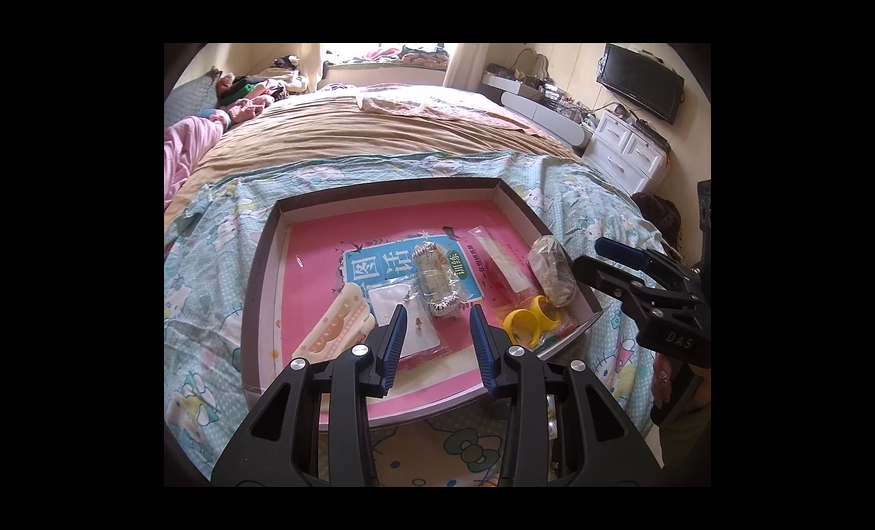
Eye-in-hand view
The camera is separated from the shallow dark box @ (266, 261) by 15.3 cm.
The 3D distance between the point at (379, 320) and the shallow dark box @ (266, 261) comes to 12.8 cm.
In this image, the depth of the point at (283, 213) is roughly 19.6 cm.
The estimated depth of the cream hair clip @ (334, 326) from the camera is 12.6 cm.
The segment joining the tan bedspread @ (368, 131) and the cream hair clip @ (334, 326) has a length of 46.2 cm.
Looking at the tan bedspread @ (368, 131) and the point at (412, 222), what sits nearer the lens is the point at (412, 222).
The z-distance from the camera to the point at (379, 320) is 15.1 cm.
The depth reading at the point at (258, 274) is 13.7 cm.
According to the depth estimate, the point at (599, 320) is 19.6 cm from the camera.
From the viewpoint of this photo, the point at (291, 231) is 20.4 cm away.
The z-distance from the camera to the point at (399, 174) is 31.2 cm.
